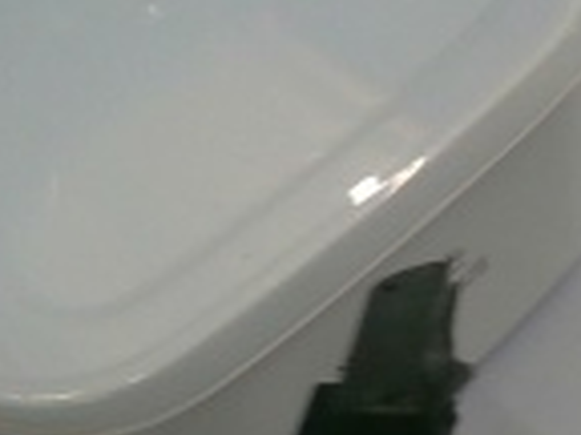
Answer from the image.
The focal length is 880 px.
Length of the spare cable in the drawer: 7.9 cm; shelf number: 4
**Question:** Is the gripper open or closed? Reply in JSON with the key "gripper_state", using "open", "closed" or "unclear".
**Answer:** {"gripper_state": "unclear"}

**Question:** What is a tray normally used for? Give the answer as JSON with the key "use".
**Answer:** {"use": "holding or carrying things"}

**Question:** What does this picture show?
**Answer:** A blurry close-up shows the rounded corner of a glossy, pale tray-like object, with a dark gripper part at the bottom of the view.

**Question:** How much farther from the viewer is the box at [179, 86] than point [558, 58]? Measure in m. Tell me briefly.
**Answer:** Estimated 0.020 metres.

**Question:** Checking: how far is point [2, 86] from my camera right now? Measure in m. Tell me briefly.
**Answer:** It's roughly 0.156 metres from the lens.

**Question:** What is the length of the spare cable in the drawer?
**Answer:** The spare cable in the drawer is 7.9 cm long.

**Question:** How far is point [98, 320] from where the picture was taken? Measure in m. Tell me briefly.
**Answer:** Roughly 0.121 metres.

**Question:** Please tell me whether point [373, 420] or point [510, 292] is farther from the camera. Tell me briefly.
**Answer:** Point [510, 292], I'd say.

